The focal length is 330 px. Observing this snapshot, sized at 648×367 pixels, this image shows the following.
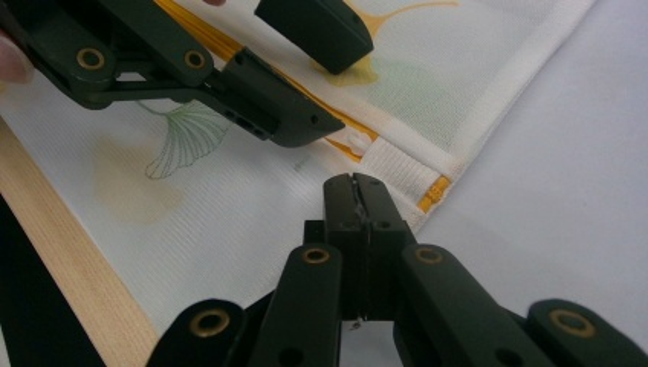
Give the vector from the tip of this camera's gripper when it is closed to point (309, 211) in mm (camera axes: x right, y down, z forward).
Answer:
(-14, 4, 5)

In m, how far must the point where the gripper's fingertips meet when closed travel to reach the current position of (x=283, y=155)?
0.033

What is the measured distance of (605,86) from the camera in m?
0.112

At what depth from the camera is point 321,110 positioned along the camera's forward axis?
0.109 metres

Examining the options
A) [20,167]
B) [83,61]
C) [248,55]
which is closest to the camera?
[83,61]

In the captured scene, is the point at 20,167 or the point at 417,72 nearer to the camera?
the point at 417,72

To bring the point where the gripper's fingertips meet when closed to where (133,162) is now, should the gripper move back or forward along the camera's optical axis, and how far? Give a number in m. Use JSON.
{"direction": "forward", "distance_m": 0.028}

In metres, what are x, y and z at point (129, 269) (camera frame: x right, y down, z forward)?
(-0.074, 0.033, 0.125)

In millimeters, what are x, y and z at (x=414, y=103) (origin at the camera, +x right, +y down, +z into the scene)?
(33, -29, 121)

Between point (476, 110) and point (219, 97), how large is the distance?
0.086 metres

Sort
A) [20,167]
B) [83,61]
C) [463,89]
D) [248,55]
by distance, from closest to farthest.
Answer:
1. [83,61]
2. [248,55]
3. [463,89]
4. [20,167]

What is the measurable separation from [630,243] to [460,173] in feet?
0.165

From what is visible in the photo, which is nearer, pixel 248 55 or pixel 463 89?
pixel 248 55

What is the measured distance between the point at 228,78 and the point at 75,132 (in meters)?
0.104

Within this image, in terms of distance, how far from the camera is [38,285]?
13.8 centimetres

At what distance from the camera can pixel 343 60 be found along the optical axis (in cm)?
12.5

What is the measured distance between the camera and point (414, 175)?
107 mm

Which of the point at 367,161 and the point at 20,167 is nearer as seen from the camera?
the point at 367,161

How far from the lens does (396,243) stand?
64mm

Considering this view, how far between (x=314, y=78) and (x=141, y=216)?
88mm

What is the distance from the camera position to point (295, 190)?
12.1 centimetres

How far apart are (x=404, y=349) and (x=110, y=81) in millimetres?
88

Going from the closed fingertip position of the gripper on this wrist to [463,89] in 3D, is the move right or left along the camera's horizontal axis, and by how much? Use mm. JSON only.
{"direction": "right", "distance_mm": 42}

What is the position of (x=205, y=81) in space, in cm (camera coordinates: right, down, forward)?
(-3.4, -2.9, 9.5)

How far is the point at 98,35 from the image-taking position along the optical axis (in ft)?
0.257

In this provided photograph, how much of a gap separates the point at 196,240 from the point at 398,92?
0.306 ft

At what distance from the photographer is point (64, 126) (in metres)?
0.157
